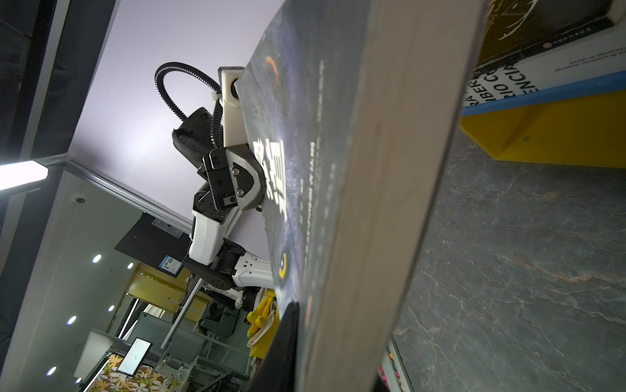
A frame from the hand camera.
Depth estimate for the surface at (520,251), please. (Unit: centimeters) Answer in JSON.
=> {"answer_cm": 31.5}
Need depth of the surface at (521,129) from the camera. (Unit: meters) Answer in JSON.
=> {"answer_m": 0.393}
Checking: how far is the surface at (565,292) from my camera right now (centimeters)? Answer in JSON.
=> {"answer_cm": 25.6}
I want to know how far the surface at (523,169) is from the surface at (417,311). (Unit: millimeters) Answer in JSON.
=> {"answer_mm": 295}
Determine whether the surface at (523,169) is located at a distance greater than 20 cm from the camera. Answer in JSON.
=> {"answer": true}
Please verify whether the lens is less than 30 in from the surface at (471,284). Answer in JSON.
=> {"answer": true}
